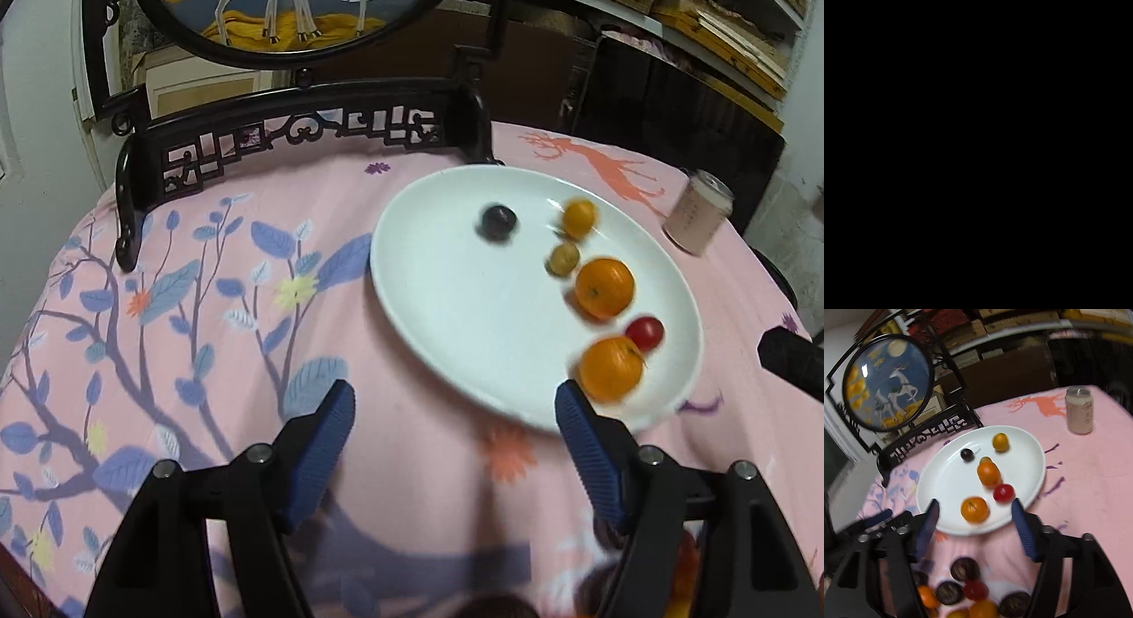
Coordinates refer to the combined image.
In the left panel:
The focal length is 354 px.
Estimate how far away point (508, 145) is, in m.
0.437
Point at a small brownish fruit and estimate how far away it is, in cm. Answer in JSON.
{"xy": [563, 259], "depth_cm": 26.1}
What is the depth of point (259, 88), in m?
0.792
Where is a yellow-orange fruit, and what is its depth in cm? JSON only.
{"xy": [579, 217], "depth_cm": 29.1}
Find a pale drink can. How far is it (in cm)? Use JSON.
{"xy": [698, 211], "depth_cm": 32.5}
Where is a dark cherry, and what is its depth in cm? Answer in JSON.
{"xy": [498, 222], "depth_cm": 27.1}
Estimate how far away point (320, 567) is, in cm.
11.6
